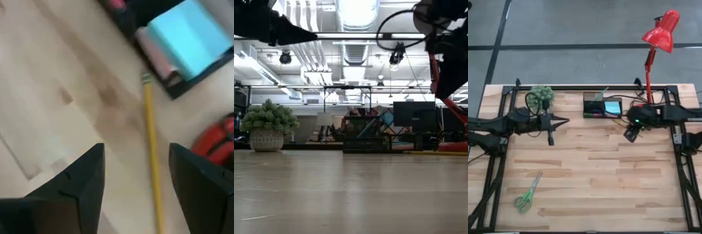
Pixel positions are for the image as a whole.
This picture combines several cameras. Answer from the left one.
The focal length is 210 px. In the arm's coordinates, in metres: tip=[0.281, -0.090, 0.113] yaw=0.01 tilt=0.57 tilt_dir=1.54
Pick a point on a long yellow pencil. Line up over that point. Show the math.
Long yellow pencil: pixel (151, 153)
Going straight down, the gripper lands at: (129, 156)
Offset right in the image ≈ 0.024 m
Offset up in the image ≈ 0.004 m
Image right, in the arm's axes = (cos(yaw), sin(yaw)) = (cos(0.01), sin(0.01)) = (1.000, 0.010)
Image up, in the arm's axes = (-sin(yaw), cos(yaw)) = (-0.010, 1.000)
Move = offset right × image right + offset up × image up = 0.024 × (1.000, 0.010) + 0.004 × (-0.010, 1.000) = (0.024, 0.004) m
Goal = tip + move = (0.281, -0.090) + (0.024, 0.004) = (0.305, -0.086) m
Distance to move = √(0.024² + 0.004²) = 0.024 m
Lined up before moving (within 0.02 m)? 0.024 ≥ 0.02, so no
